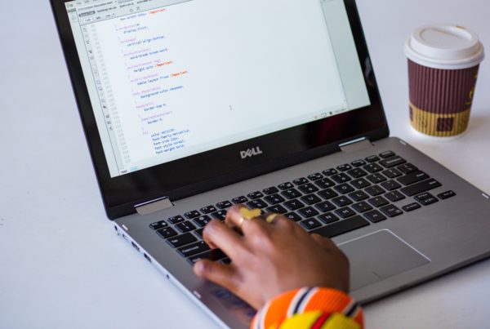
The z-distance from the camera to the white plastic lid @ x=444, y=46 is 1233 mm.
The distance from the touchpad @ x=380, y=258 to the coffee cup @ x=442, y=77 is 259 mm.
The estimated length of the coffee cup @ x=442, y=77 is 115 mm.
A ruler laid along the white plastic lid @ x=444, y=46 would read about 80 mm.
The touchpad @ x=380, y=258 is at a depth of 1062 mm.
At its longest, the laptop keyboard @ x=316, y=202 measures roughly 265 mm.
